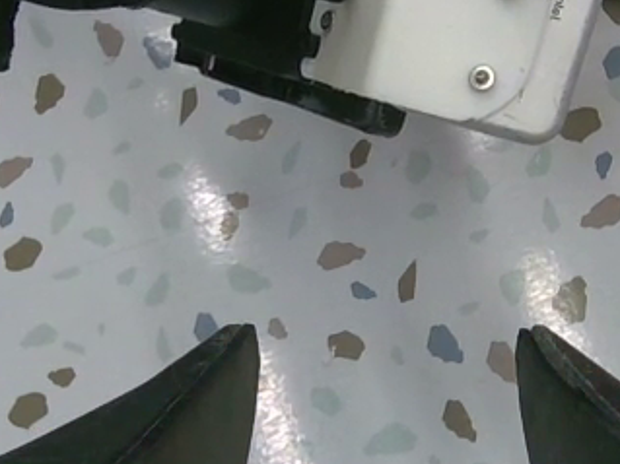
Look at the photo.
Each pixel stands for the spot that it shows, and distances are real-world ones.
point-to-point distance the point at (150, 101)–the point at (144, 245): 6.8 cm
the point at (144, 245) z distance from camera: 35.4 cm
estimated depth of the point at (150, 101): 36.6 cm
